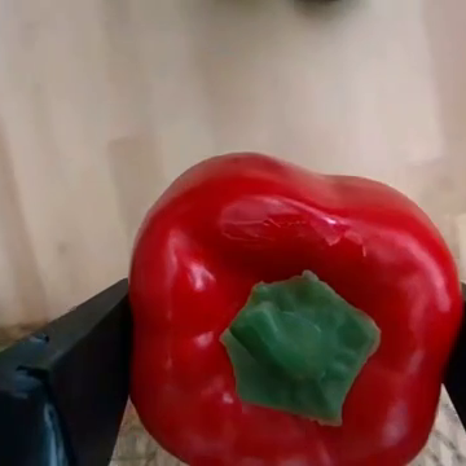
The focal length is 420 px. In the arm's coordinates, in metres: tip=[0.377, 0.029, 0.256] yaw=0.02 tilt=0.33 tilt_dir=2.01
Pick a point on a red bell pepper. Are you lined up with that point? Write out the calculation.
Red bell pepper: pixel (294, 311)
Going straight down, the gripper lands at: (281, 303)
Error right in the image: about 0.004 m
Error up in the image: about 0.005 m
Image right, in the arm's axes = (cos(yaw), sin(yaw)) = (cos(0.02), sin(0.02)) = (1.000, 0.020)
Image up, in the arm's axes = (-sin(yaw), cos(yaw)) = (-0.020, 1.000)
Move = error right * image right + error up * image up = 0.004 * (1.000, 0.020) + 0.005 * (-0.020, 1.000) = (0.004, 0.005) m
Target = tip + move = (0.377, 0.029) + (0.004, 0.005) = (0.381, 0.034) m
Length of the move = sqrt(0.004^2 + 0.005^2) = 0.006 m
Lined up (within 0.02 m)? 0.006 < 0.02, so yes
